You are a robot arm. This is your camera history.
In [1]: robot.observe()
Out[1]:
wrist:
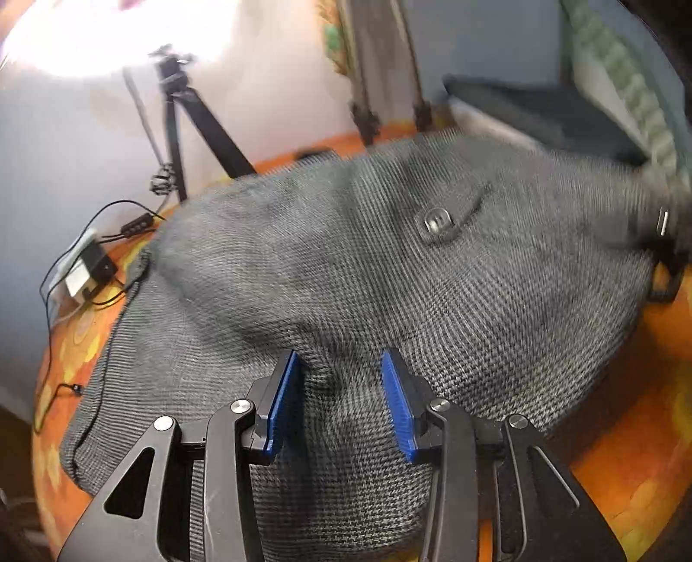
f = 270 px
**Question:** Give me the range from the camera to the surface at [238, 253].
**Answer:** roughly 153 millimetres

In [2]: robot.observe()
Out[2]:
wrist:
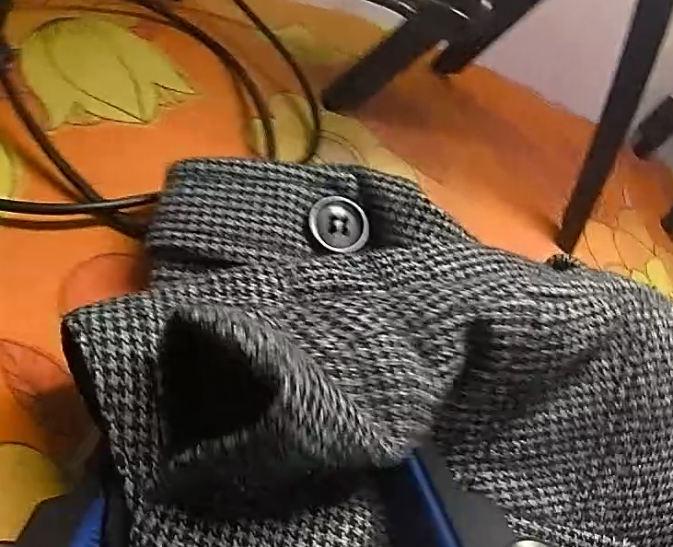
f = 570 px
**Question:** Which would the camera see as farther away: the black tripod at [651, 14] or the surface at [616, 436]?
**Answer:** the black tripod at [651, 14]

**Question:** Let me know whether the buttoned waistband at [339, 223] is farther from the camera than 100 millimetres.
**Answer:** yes

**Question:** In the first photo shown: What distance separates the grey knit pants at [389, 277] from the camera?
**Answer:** roughly 142 millimetres

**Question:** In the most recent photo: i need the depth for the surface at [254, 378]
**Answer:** roughly 94 millimetres

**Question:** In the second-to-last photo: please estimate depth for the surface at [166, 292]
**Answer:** roughly 177 millimetres

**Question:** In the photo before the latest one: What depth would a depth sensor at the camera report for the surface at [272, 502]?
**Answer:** roughly 83 millimetres

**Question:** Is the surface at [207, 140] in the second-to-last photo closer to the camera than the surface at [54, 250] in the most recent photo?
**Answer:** no

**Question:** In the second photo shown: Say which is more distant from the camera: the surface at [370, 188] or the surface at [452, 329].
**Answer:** the surface at [370, 188]

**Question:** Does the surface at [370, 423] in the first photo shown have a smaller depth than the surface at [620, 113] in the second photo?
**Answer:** yes

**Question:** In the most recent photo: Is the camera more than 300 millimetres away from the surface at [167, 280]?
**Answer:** no

